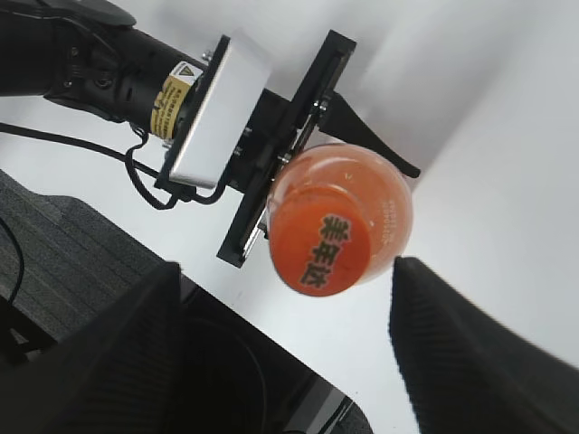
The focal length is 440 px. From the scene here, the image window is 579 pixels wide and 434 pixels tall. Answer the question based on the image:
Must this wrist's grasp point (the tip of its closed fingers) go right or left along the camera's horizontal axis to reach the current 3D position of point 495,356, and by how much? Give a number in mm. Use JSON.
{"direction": "right", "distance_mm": 35}

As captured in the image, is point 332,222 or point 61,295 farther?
point 61,295

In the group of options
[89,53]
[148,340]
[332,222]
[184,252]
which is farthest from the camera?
[184,252]

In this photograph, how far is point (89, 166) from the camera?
41.3cm

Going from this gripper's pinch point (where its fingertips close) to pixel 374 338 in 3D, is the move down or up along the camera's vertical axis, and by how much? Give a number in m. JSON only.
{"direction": "down", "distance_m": 0.088}

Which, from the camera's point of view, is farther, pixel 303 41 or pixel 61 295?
pixel 61 295

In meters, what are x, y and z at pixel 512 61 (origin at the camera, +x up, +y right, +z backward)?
(0.099, 0.157, -0.319)

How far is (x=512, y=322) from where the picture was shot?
13.39 inches

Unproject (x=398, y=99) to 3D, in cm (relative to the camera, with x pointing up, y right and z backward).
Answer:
(7.7, 8.2, -34.1)

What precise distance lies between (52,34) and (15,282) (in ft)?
4.266

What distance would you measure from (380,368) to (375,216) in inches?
10.11

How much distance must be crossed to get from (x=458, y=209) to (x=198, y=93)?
22.5cm

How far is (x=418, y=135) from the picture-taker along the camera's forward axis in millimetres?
341

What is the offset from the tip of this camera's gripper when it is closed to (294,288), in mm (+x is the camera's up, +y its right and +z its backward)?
(-1, 2, -9)

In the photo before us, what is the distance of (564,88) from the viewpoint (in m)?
0.313

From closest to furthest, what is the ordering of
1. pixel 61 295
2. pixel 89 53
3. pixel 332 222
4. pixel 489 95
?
1. pixel 332 222
2. pixel 89 53
3. pixel 489 95
4. pixel 61 295

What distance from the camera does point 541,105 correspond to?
1.043ft

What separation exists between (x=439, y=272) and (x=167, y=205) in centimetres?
21.3

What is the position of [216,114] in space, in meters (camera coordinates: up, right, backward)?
(0.039, -0.034, -0.201)

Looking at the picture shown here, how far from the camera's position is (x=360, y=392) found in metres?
0.374

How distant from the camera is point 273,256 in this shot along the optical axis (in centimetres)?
13.2

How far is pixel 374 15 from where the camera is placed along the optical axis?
339 millimetres

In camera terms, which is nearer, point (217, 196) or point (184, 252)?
point (217, 196)

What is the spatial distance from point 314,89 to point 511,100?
0.509ft

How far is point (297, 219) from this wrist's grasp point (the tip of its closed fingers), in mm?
21

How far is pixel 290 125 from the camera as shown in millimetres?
261

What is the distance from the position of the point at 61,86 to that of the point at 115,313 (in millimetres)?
219
